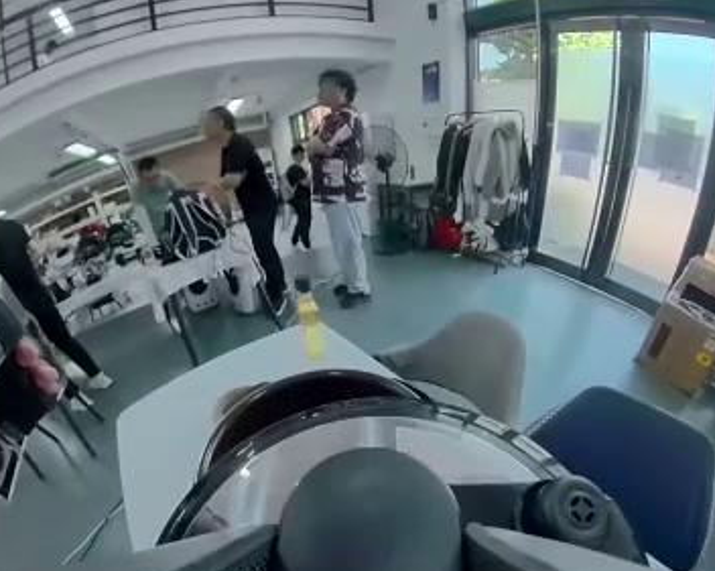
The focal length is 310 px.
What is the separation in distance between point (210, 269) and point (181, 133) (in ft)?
25.085

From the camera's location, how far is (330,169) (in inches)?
120.03

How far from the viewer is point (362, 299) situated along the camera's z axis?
3736mm

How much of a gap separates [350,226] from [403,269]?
1629 millimetres

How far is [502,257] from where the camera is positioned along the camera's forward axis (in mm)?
4491

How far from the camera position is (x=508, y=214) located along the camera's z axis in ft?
14.070

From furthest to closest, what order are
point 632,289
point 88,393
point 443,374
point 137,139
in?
point 137,139, point 632,289, point 88,393, point 443,374

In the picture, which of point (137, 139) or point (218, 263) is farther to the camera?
point (137, 139)

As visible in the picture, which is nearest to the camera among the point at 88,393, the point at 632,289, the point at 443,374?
the point at 443,374

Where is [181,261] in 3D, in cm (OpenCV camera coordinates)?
(-148.1, -26.8, 249.0)

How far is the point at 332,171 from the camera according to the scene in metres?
3.043

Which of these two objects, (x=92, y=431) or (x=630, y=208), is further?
(x=630, y=208)

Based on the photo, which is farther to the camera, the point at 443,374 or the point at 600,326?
the point at 600,326

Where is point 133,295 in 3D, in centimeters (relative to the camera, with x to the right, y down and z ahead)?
(-405.3, -3.6, 498.2)

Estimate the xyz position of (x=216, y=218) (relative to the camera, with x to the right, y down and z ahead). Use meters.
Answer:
(-1.199, -0.617, 2.607)

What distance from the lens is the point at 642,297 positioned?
3.106 meters

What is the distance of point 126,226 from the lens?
4436 millimetres

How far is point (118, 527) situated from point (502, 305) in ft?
13.594

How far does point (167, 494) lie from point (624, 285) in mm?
4865

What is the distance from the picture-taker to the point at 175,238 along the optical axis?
248.4 cm

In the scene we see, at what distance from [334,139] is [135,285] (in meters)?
4.488

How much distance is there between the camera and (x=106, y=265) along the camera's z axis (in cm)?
469.9

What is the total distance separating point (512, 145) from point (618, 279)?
221.9cm
